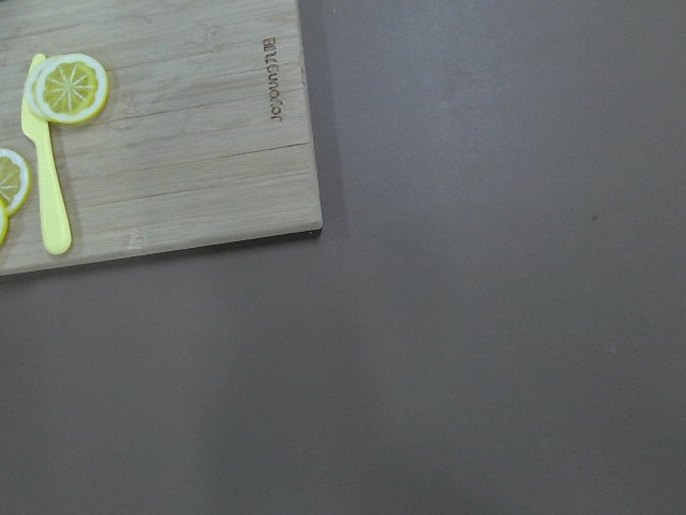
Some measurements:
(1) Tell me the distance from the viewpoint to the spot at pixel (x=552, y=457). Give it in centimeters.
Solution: Approximately 34.0 cm.
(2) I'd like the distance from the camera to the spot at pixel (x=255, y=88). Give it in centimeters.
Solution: I'd estimate 38.9 cm.
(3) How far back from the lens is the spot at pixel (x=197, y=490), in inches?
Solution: 14.4 in from the camera.
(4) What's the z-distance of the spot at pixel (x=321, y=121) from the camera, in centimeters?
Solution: About 39.6 cm.
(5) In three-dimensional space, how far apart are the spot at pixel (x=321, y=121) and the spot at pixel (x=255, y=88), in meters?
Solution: Somewhere around 0.057 m.
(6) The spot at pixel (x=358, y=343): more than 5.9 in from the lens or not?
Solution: Yes.
